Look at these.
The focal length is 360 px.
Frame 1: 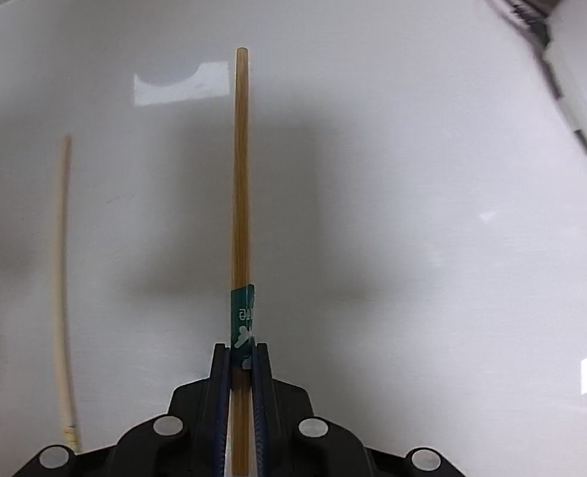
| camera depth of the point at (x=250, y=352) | 11.9 centimetres. |
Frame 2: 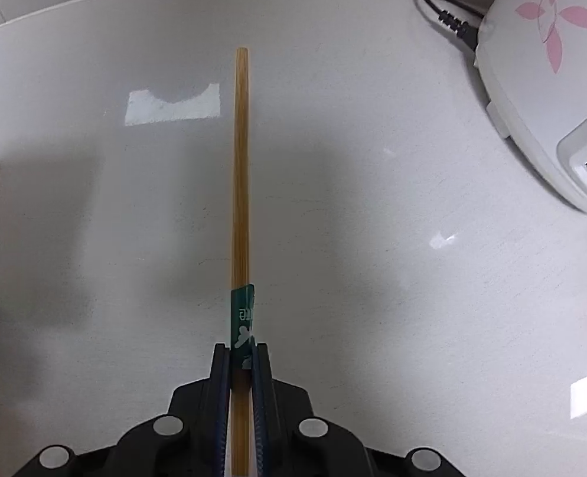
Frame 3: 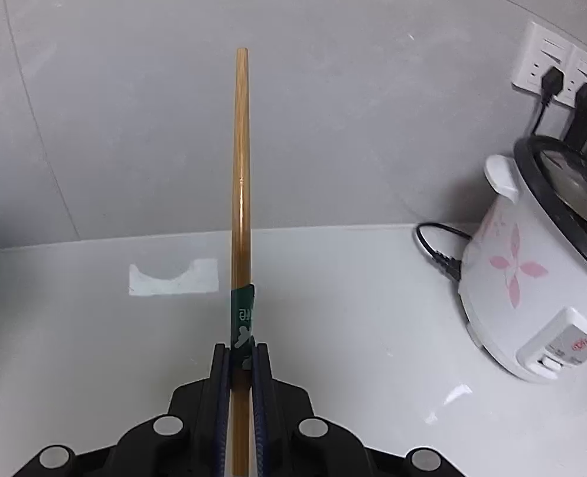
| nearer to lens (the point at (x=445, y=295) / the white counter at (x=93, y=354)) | The white counter at (x=93, y=354). |
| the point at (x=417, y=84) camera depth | 34.4 centimetres. |
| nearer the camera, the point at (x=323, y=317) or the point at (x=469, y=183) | The point at (x=323, y=317). |
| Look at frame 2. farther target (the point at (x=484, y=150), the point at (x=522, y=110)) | The point at (x=484, y=150). |
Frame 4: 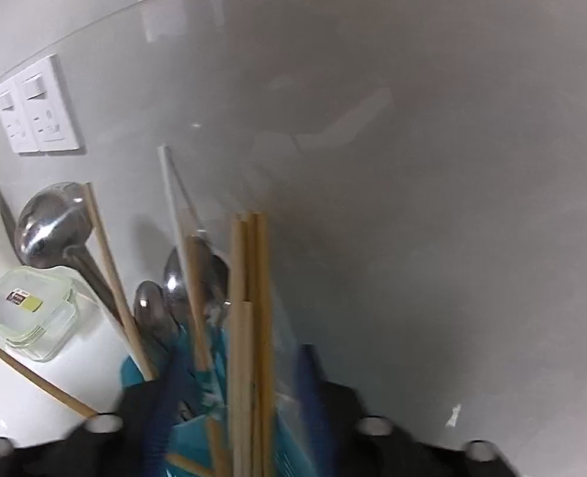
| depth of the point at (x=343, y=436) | 7.5 centimetres. |
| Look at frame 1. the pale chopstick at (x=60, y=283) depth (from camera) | 18.3 centimetres. |
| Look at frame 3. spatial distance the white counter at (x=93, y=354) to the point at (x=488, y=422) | 43.1 centimetres. |
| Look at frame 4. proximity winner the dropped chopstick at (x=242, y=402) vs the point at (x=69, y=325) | The dropped chopstick at (x=242, y=402). |
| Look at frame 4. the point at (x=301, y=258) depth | 21.7 centimetres. |
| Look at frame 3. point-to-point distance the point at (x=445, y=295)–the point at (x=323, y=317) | 16.9 centimetres. |
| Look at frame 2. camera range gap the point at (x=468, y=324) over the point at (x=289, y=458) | 14.8 centimetres. |
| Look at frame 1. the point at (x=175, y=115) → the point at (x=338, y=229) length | 12.5 centimetres. |
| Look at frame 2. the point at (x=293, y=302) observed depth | 20.8 centimetres. |
